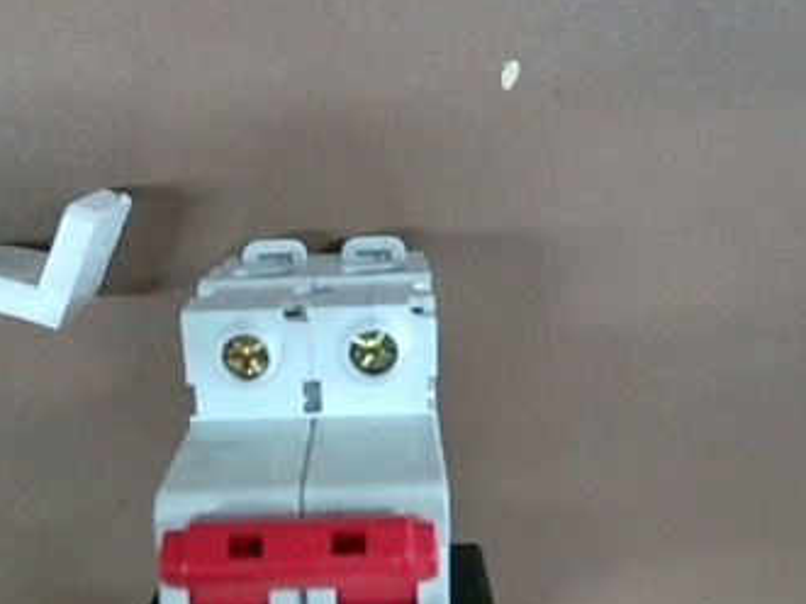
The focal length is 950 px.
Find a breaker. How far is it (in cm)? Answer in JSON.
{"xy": [300, 519], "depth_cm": 11.1}
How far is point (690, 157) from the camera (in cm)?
16.8
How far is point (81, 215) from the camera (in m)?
0.151
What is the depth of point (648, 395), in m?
0.178
